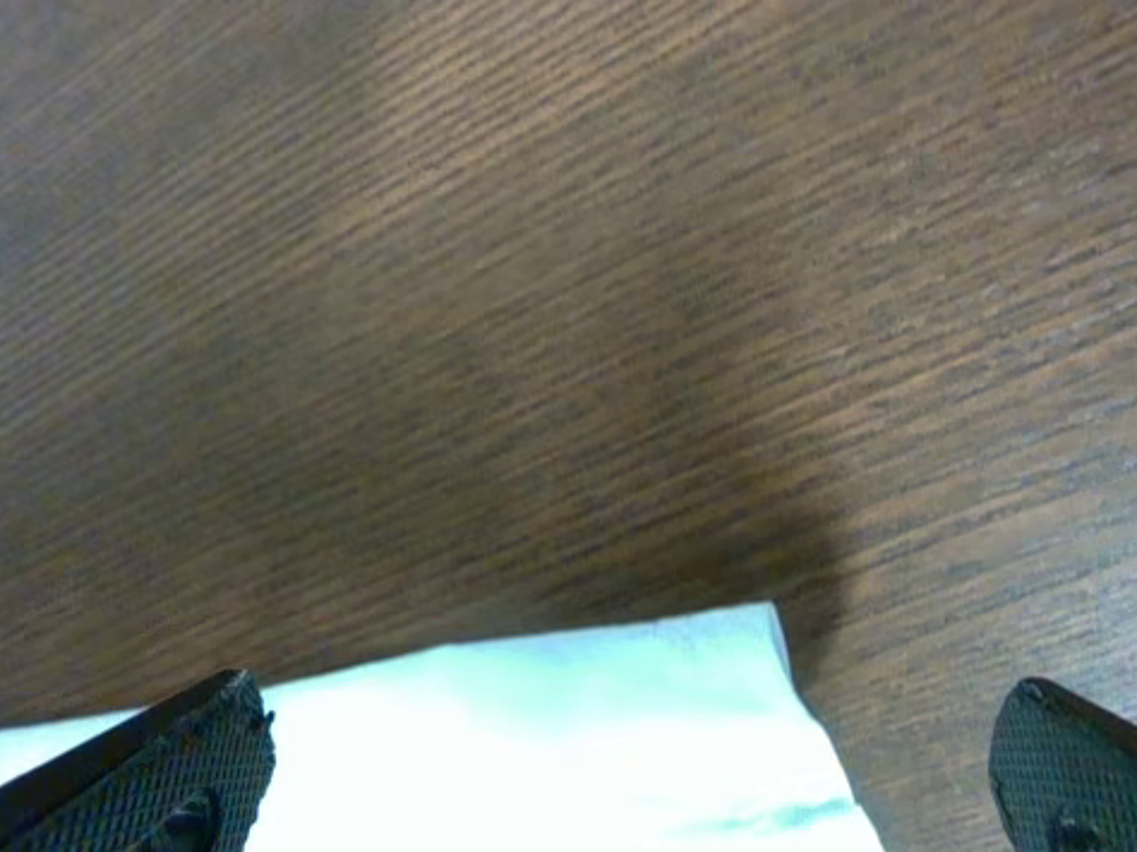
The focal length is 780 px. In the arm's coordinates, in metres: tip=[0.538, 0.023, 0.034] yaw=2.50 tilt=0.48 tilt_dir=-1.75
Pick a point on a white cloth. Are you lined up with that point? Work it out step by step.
White cloth: at (608, 742)
Spot straight below the gripper: (683, 631)
Offset right in the picture ≈ -0.013 m
Offset up in the picture ≈ -0.021 m
Picture right, in the arm's axes = (cos(yaw), sin(yaw)) = (cos(2.50), sin(2.50)) = (-0.801, 0.598)
Picture up, in the arm's axes = (-sin(yaw), cos(yaw)) = (-0.598, -0.801)
Move = offset right * picture right + offset up * picture up = -0.013 * (-0.801, 0.598) + (-0.021) * (-0.598, -0.801) = (0.023, 0.009) m
Target = tip + move = (0.538, 0.023) + (0.023, 0.009) = (0.561, 0.032) m
Distance to move = sqrt(0.023^2 + 0.009^2) = 0.025 m
Lined up (within 0.02 m)? 0.025 >= 0.02, so no
